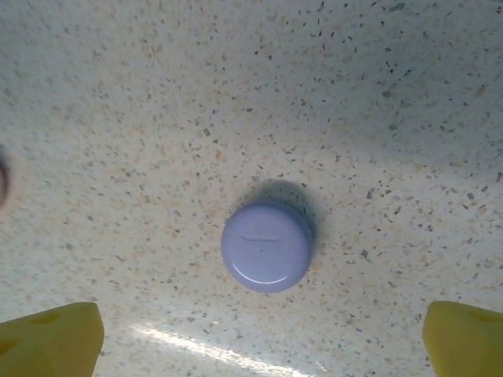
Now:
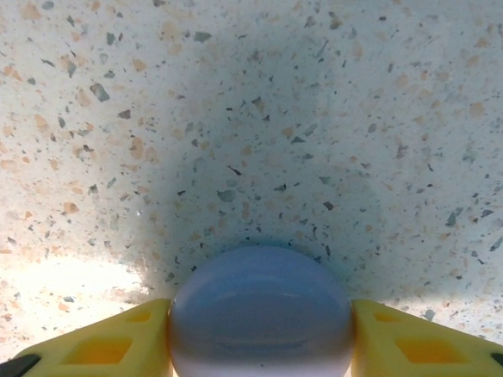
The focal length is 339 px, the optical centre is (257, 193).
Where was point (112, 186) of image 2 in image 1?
[206, 173]
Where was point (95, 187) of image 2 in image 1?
[198, 173]
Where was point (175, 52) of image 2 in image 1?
[238, 116]
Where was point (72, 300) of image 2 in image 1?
[179, 231]
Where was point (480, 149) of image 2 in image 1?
[378, 157]
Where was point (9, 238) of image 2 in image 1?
[158, 197]
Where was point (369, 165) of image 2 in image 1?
[322, 165]
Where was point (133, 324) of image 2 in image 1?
on the gripper
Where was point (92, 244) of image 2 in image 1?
[193, 201]
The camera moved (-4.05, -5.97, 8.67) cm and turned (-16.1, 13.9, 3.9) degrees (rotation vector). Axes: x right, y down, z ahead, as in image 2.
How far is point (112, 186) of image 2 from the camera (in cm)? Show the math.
Same point in image 1: (206, 173)
Lens distortion: small
Corrected for the turn = (206, 173) rotated by (16.1, -13.9, -3.9) degrees = (105, 75)
Parallax in y = 75 − 186 = -111 px
Pixels from centre = 75 − 193 = -118 px
Depth = (focal length × move down − pixels from centre × move ahead) ÷ parallax = (339 × (-5.97) − (-118) × 8.67) ÷ (-111) = (-2023.83 − (-1023.06)) ÷ (-111) = -1000.77 ÷ (-111) = 9.0 cm
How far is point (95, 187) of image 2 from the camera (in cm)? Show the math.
Same point in image 1: (198, 173)
Lens distortion: small
Corrected for the turn = (198, 173) rotated by (16.1, -13.9, -3.9) degrees = (96, 75)
Parallax in y = 75 − 187 = -112 px
Pixels from centre = 75 − 193 = -118 px
Depth = (focal length × move down − pixels from centre × move ahead) ÷ parallax = (339 × (-5.97) − (-118) × 8.67) ÷ (-112) = (-2023.83 − (-1023.06)) ÷ (-112) = -1000.77 ÷ (-112) = 8.9 cm
